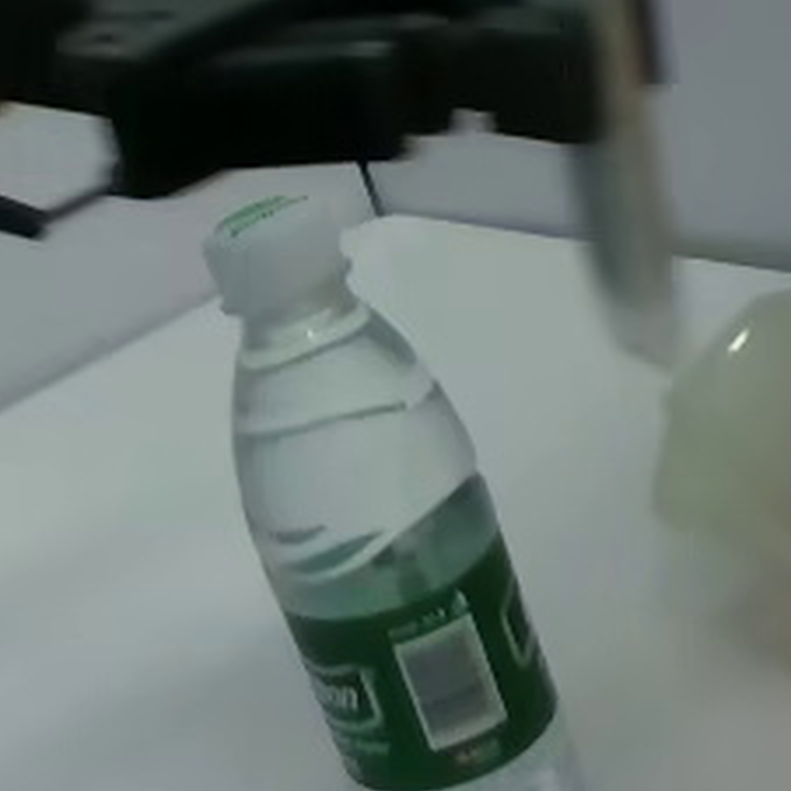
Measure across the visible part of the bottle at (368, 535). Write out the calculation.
Actual span ≈ 5.8 cm
Edges: (268, 571), (489, 492)
Apparent span = √((489 - 268)² + (571 - 492)²) = 235 px
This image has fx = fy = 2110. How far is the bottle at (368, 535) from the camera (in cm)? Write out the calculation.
Depth = focal length × actual span / apparent span = 2110 × 5.8 / 235 = 52.1 cm
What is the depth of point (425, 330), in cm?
92.3
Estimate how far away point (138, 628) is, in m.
0.75
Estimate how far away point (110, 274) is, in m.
1.04
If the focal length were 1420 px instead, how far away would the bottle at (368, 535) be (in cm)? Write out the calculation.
Depth = focal length × actual span / apparent span = 1420 × 5.8 / 235 = 35.0 cm
